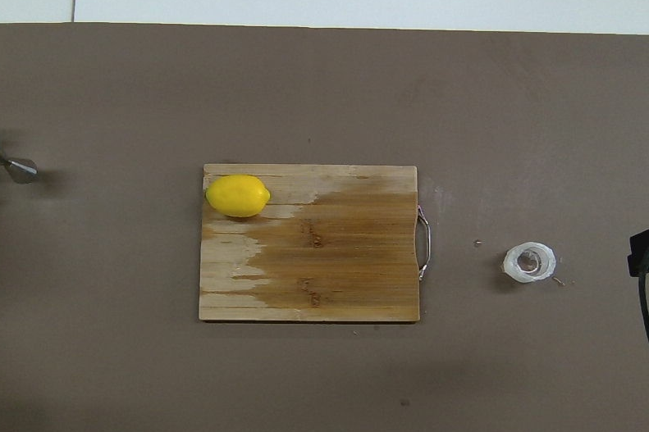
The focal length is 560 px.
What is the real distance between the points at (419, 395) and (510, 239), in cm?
28.2
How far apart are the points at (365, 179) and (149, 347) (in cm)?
42.1
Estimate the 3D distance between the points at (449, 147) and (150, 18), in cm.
53.4
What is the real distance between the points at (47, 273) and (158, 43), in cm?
41.2
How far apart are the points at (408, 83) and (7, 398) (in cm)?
79.0
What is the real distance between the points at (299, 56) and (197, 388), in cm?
55.4
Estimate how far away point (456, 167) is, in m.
0.897
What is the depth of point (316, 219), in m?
0.866
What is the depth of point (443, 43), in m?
0.929
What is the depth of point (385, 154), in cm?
90.0
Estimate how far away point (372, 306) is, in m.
0.852
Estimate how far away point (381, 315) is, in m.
0.853
